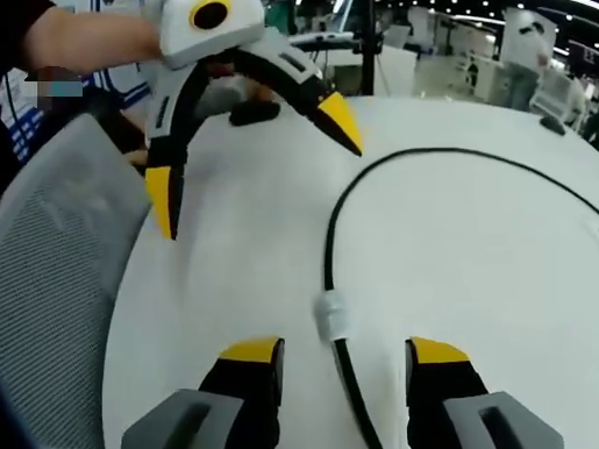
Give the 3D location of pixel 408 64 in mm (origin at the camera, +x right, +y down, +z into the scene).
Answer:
(849, -1321, 1558)

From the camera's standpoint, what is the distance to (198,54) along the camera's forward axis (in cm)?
13.7

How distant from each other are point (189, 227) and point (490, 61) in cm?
431.0

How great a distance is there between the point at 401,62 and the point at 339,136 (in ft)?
6.58

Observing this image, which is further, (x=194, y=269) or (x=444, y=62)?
(x=444, y=62)

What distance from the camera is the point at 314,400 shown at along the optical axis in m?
0.12

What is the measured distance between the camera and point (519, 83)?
69.61 inches

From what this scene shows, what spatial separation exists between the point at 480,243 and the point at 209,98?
4.680 ft

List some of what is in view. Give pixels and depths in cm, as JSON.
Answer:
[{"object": "gland", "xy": [333, 318], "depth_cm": 15.7}]

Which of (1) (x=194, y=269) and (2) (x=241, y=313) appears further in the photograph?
(1) (x=194, y=269)

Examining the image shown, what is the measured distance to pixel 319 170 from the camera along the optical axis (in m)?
0.29

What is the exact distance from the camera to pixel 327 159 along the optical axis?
30.1 centimetres

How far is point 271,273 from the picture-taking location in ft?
0.62

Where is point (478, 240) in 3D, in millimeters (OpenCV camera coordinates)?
(164, 16, 183)

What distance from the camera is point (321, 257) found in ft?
0.64

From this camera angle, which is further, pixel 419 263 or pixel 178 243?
pixel 178 243

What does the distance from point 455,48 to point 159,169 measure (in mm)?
5762

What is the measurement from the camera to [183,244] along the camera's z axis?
0.737 feet
